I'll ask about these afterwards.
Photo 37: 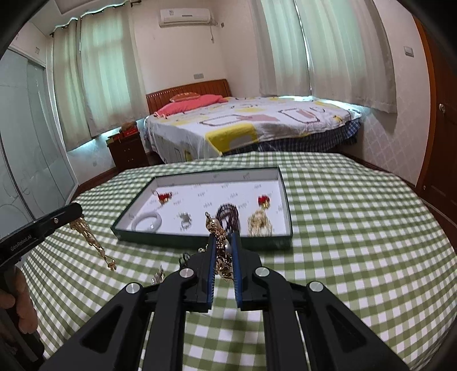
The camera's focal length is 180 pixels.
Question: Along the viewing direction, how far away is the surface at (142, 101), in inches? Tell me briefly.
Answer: The surface at (142, 101) sits about 77.9 inches away.

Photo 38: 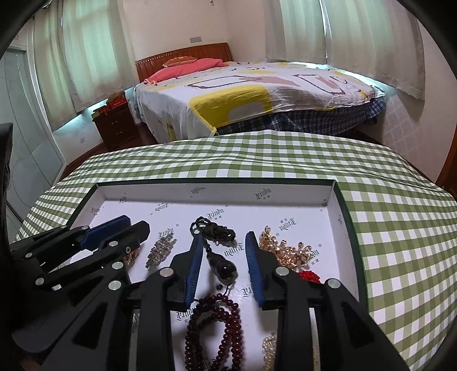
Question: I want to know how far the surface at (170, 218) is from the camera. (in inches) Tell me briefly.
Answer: About 7.7 inches from the camera.

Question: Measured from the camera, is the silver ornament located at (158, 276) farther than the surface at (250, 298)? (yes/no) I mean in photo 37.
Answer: yes

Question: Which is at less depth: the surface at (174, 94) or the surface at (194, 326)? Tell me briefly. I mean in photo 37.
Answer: That's the surface at (194, 326).

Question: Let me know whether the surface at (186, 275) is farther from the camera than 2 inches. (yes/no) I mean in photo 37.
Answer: yes

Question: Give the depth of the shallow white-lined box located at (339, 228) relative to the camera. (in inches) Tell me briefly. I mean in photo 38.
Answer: Maybe 5.3 inches.

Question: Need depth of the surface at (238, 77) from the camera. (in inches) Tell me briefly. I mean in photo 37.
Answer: The surface at (238, 77) sits about 90.0 inches away.

